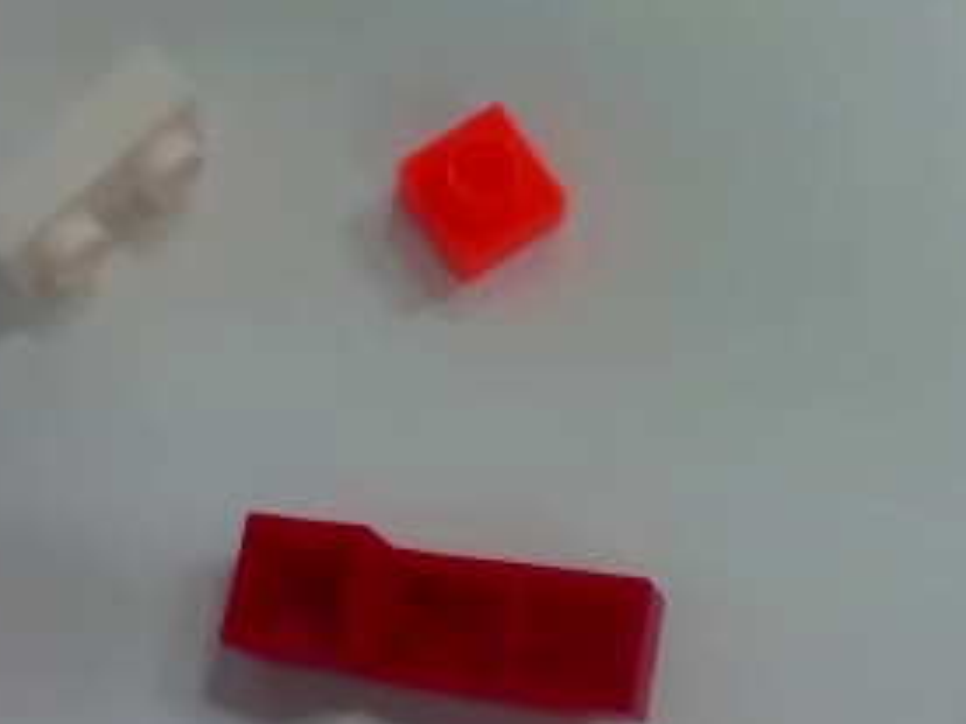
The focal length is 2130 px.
Input: Suppose a coordinate system puts the dark red block @ (442,617) at a lower x than the whitish block @ (82,169). Toward which image side, right or left, does x increase?
Output: left
Input: The whitish block @ (82,169) sits toward which compass direction, east or west, if this photo was taken with the camera level and looking south?
Output: east
